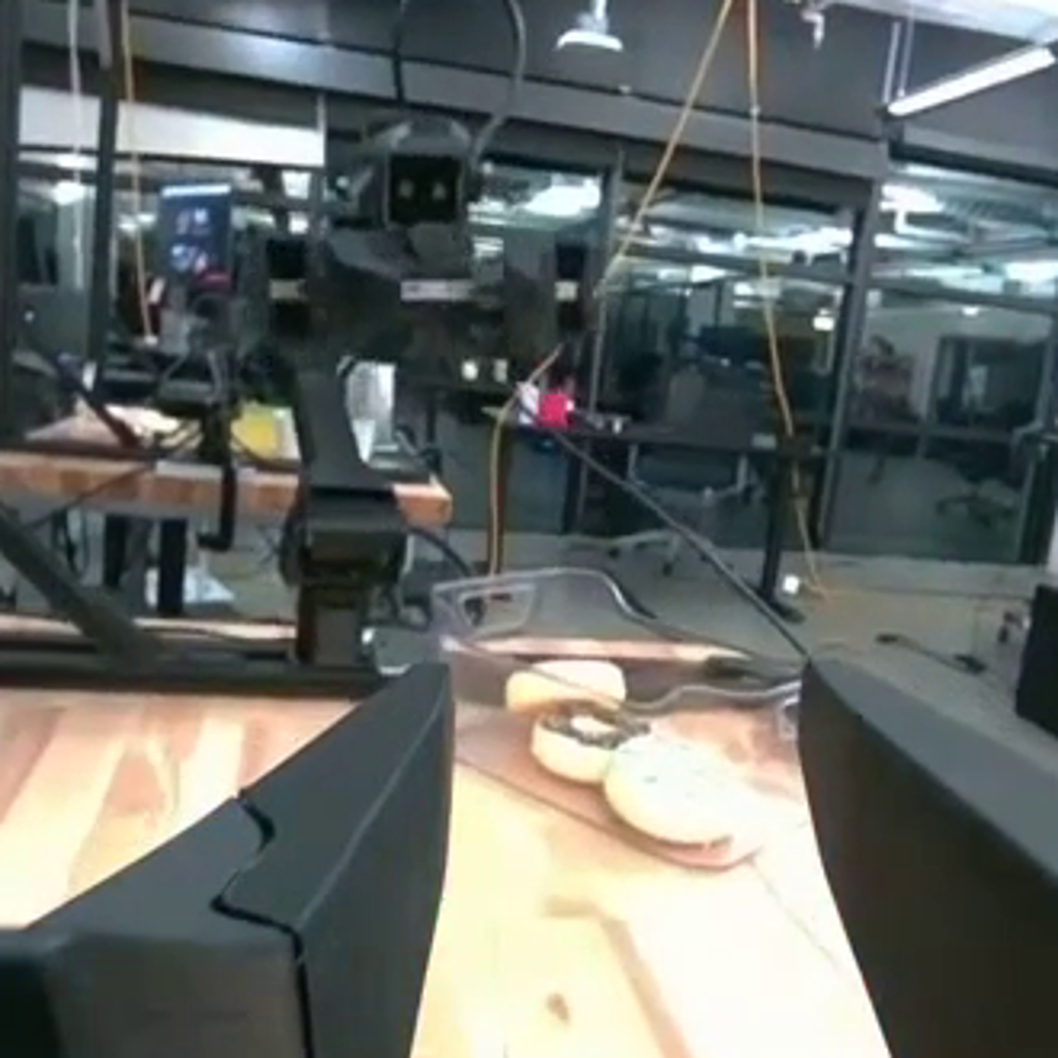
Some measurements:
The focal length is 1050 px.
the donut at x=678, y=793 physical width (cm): 8.4
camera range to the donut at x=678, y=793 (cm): 59.3
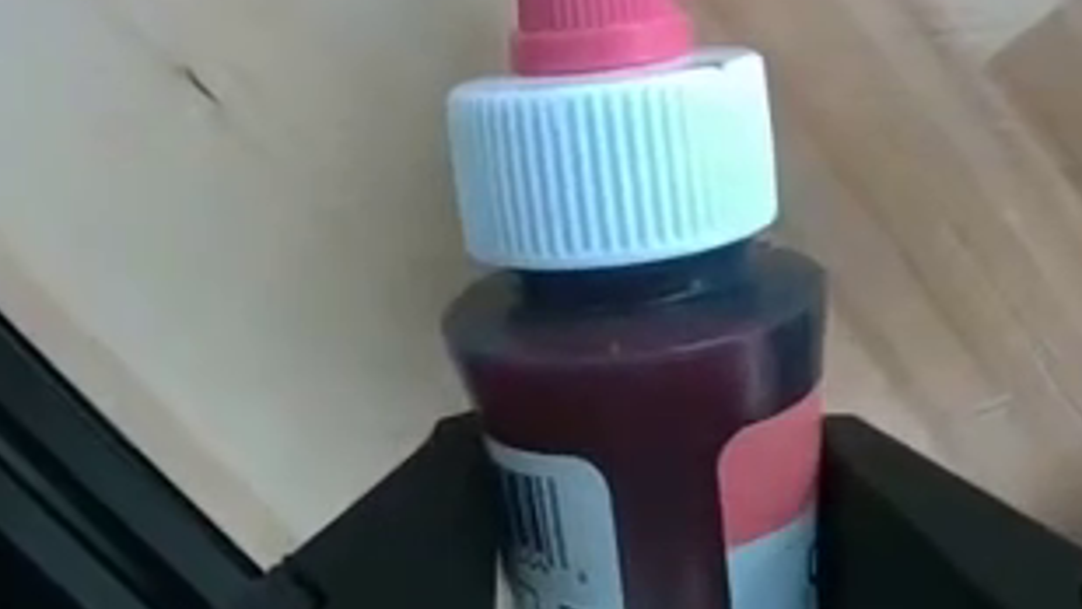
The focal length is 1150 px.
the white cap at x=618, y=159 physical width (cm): 1.4
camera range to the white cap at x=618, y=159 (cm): 8.6
